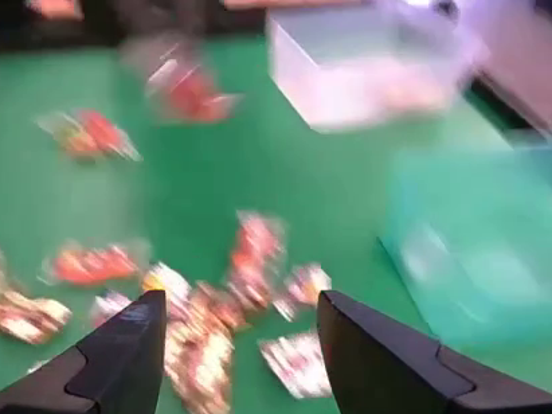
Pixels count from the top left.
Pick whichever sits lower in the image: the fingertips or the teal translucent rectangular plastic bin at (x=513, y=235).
The fingertips are lower in the image.

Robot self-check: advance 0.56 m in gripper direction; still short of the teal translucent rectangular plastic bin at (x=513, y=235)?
no

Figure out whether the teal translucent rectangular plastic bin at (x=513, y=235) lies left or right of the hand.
That's right.

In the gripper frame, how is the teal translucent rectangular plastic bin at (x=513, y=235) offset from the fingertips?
You'd move 0.227 m to the right, 0.061 m down and 0.227 m forward.

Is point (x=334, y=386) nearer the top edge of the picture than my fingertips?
No.

